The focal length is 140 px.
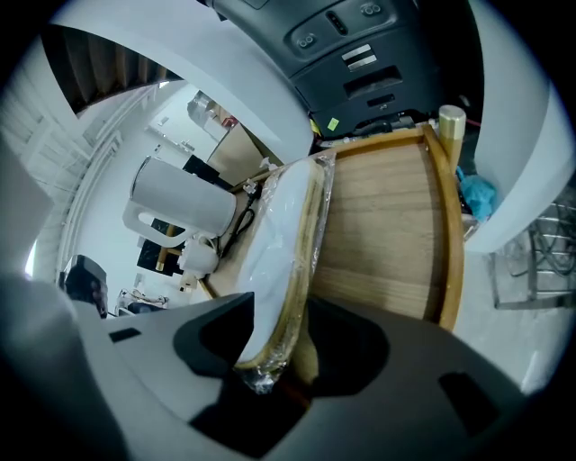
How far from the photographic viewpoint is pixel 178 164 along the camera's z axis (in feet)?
7.479

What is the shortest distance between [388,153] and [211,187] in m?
0.375

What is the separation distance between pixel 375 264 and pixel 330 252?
47 millimetres

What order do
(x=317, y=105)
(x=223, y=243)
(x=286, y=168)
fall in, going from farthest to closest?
1. (x=317, y=105)
2. (x=223, y=243)
3. (x=286, y=168)

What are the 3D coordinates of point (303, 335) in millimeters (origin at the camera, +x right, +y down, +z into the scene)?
(23, 107, 118)

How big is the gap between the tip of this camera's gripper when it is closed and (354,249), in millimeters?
85

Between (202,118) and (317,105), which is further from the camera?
(202,118)

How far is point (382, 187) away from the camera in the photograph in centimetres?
11.9

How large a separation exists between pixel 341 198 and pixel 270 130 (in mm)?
549

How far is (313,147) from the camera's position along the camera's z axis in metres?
0.696

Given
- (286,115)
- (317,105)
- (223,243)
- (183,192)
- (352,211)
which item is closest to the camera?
(352,211)

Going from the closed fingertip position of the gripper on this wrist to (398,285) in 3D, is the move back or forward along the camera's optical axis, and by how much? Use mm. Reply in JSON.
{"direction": "back", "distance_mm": 23}

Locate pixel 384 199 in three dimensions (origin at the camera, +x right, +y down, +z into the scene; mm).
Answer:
(102, -31, 114)

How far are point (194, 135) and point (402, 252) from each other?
3654mm

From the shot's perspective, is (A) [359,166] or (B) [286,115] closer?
(A) [359,166]

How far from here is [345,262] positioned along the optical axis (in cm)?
12.3

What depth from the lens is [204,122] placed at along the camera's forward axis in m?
1.060

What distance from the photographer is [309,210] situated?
148 mm

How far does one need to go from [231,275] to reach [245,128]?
0.631 m

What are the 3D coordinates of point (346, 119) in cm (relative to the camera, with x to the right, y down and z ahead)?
(26.6, -45.8, 43.8)

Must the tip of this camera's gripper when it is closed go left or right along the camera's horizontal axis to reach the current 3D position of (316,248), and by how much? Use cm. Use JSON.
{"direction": "right", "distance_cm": 4.3}

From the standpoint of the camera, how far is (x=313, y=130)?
60.6 cm

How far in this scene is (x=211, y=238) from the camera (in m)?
0.370

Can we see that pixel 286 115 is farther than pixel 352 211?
Yes

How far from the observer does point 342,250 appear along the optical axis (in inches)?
5.10

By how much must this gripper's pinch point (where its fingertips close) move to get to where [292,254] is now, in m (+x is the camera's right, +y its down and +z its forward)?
(0.017, -0.029, 0.028)

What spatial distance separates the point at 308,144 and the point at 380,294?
784mm
